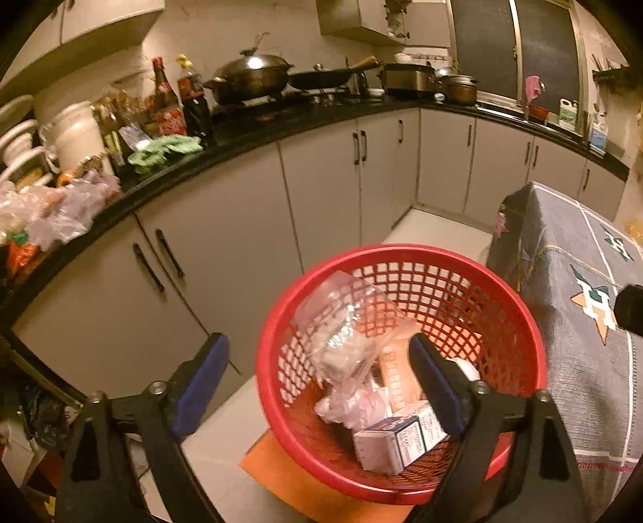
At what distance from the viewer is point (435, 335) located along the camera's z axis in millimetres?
234

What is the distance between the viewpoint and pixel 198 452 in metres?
0.64

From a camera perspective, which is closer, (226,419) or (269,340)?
(269,340)

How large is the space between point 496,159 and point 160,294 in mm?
1668

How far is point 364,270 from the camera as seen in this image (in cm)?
23.5

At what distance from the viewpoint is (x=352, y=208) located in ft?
3.27

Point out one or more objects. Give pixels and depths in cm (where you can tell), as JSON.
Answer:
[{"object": "orange mat", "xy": [273, 475], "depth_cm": 21.5}, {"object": "small white printed cardboard box", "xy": [398, 439], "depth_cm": 13.1}, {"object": "round red plastic lattice basket", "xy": [402, 258], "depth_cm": 22.4}, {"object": "crumpled clear plastic bag", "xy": [346, 334]}, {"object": "orange-pink packet", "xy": [398, 378], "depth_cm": 20.8}]

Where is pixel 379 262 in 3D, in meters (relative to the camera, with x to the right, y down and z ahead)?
(0.057, -0.004, 0.228)

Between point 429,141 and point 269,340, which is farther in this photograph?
point 429,141

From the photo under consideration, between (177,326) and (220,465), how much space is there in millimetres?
555

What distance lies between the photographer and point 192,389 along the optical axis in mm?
72

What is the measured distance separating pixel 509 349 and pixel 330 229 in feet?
2.66

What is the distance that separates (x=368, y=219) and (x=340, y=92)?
657mm

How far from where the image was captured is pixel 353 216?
1.02 m

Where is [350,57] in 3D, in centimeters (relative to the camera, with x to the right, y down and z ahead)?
(22.2, -150.4, 128.6)

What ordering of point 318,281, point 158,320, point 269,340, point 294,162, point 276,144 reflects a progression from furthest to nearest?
point 294,162
point 276,144
point 158,320
point 318,281
point 269,340

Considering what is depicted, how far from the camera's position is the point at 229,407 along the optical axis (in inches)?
30.79

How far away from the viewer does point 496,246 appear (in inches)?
21.20
